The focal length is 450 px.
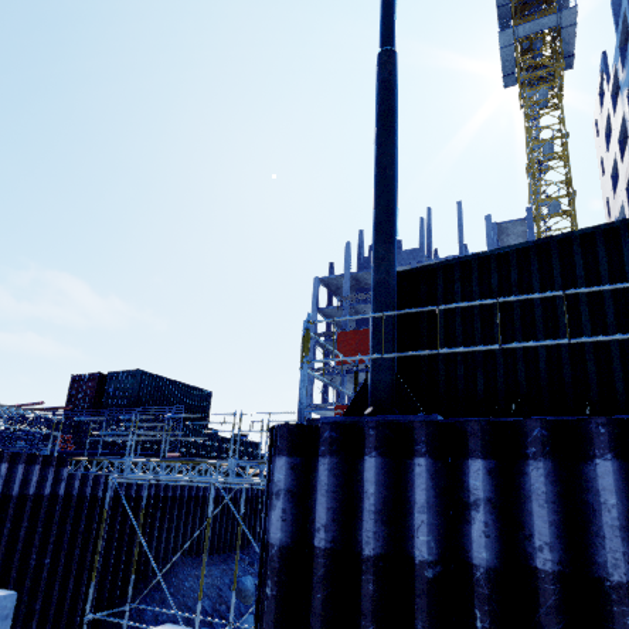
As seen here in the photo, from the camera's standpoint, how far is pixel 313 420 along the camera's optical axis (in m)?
5.17

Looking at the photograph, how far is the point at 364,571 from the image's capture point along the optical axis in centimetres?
395

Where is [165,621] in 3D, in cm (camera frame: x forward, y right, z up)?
(1623, -557, -1153)

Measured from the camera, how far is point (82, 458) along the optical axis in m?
15.1

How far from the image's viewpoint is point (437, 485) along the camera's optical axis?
4022 mm

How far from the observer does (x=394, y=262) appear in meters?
5.95

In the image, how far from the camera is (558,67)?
126 feet

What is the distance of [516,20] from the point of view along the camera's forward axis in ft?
128

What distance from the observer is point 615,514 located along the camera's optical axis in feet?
10.8

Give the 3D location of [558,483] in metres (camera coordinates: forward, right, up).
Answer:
(3.61, 2.07, -1.44)

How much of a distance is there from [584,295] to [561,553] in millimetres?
3171

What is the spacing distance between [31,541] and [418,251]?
48612 mm

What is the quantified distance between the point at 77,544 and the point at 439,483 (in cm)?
1574

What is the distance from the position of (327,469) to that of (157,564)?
56.9ft

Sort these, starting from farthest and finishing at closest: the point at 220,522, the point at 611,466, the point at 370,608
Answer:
1. the point at 220,522
2. the point at 370,608
3. the point at 611,466

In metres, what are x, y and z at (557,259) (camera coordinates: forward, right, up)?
(5.70, 3.10, 0.67)

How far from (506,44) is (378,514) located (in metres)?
44.5

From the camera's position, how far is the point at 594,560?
329 cm

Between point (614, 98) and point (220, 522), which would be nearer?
point (220, 522)

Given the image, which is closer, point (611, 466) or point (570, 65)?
point (611, 466)

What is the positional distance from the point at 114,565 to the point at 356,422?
16.2 m

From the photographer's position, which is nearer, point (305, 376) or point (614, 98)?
point (305, 376)

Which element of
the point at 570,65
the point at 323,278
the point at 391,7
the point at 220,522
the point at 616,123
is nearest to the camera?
the point at 391,7
